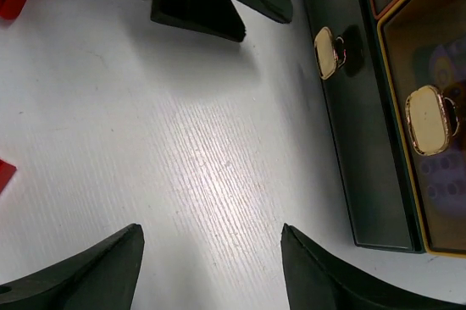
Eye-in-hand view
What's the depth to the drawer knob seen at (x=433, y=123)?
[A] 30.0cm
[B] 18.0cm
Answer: B
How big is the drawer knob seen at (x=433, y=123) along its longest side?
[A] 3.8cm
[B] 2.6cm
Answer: A
